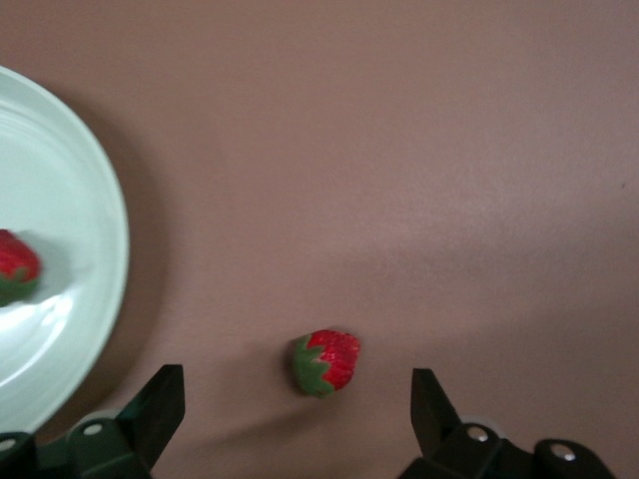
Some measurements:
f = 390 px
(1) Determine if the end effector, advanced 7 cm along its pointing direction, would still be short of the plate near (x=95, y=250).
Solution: No.
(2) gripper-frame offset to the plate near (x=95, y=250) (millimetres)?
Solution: Left: 103 mm, up: 56 mm and forward: 32 mm.
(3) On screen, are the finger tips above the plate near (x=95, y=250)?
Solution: No.
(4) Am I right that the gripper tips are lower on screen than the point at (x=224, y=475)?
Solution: No.
